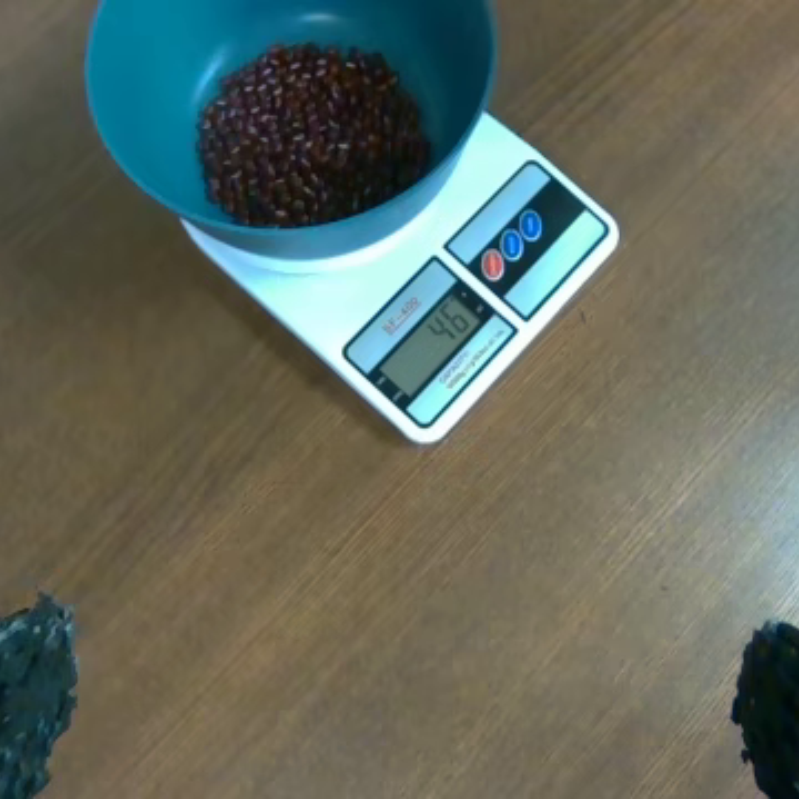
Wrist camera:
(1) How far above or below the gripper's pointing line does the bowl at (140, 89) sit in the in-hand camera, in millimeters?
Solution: Up by 56 mm
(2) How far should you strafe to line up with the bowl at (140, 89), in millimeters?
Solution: Left by 124 mm
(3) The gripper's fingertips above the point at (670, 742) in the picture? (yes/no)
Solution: Yes
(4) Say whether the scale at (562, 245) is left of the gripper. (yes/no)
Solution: No
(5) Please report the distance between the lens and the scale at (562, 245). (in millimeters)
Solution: 362 mm
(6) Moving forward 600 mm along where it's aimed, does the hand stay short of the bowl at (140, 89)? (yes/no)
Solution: No
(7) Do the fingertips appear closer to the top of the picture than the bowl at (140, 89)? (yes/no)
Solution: No
